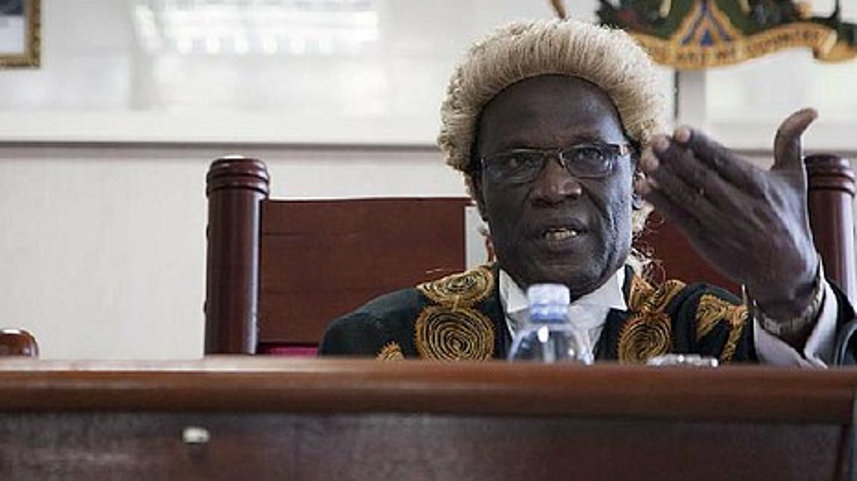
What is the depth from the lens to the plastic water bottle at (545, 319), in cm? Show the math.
Edge pixels: (508, 357), (591, 356)
True size across the view ≈ 7.3 cm
Apparent size = √((591 - 508)² + (357 - 356)²) = 83 px
Focal length ≈ 1840 px
Depth = focal length × true size / apparent size = 1840 × 7.3 / 83 = 161.8 cm
